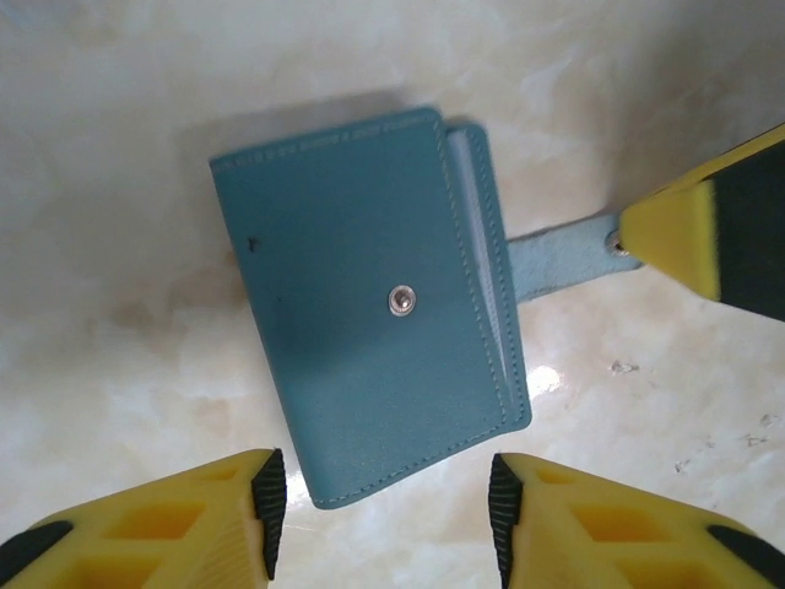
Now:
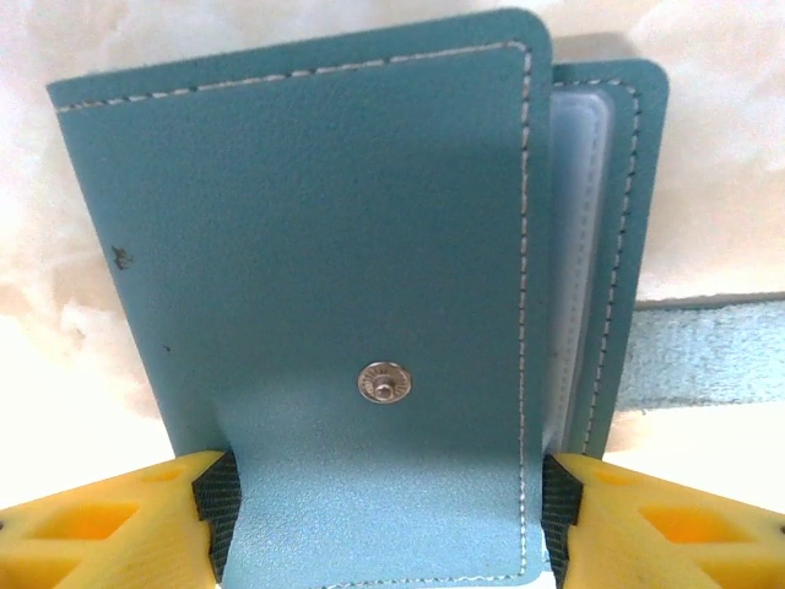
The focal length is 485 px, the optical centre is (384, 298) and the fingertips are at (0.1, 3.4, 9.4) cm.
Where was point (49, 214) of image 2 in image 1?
[168, 247]
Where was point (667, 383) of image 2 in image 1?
[536, 281]
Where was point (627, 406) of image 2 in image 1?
[521, 298]
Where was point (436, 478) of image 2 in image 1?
[440, 357]
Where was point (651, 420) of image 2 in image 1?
[536, 305]
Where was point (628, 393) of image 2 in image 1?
[519, 291]
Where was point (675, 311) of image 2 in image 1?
[525, 240]
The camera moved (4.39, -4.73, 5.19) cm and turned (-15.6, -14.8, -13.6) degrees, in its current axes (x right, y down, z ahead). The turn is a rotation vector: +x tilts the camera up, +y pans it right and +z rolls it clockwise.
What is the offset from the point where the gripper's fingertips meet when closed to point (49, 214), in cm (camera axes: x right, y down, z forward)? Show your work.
In image 1: (168, 247)
Lens distortion: small
With the camera's turn undone = (168, 247) rotated by (15.6, 14.8, 13.6) degrees = (327, 79)
Disparity in x = 327 - 49 = 278 px
Pixels from centre = 327 - 384 = -57 px
Depth = (focal length × move right - pixels from centre × move ahead) / disparity = (485 × 4.39 - (-57) × 5.19) / 278 = (2129.15 - (-295.83)) / 278 = 2424.98 / 278 = 8.7 cm
Right of the camera = (x - centre x) × depth / focal length = (49 - 384) × 8.7 / 485 = -6.0 cm
Down from the camera = (y - centre y) × depth / focal length = (214 - 298) × 8.7 / 485 = -1.5 cm
Offset = (right, down, depth) - fingertips = (-6.0, -1.5, 8.7) - (0.1, 3.4, 9.4) = (-6.1, -4.9, -0.7) cm
If I closed now, would that point be between the fingertips? no
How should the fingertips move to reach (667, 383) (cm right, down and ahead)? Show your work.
In image 1: (536, 281)
Lens distortion: small
With the camera's turn undone = (536, 281) rotated by (15.6, 14.8, 13.6) degrees = (716, 194)
Disparity in y = 194 - 383 = -189 px
Pixels from centre = 194 - 298 = -104 px
Depth = (focal length × move down - pixels from centre × move ahead) / disparity = (485 × (-4.73) - (-104) × 5.19) / (-189) = (-2294.05 - (-539.76)) / (-189) = -1754.29 / (-189) = 9.3 cm
Right of the camera = (x - centre x) × depth / focal length = (667 - 384) × 9.3 / 485 = 5.4 cm
Down from the camera = (y - centre y) × depth / focal length = (383 - 298) × 9.3 / 485 = 1.6 cm
Offset = (right, down, depth) - fingertips = (5.4, 1.6, 9.3) - (0.1, 3.4, 9.4) = (5.3, -1.8, -0.1) cm
If I closed now, would that point be between the fingertips? no
